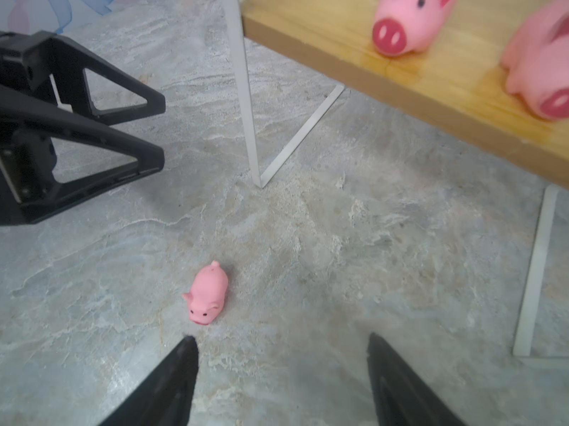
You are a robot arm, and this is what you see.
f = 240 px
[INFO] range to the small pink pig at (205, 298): 200 millimetres
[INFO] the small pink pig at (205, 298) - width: 31 millimetres
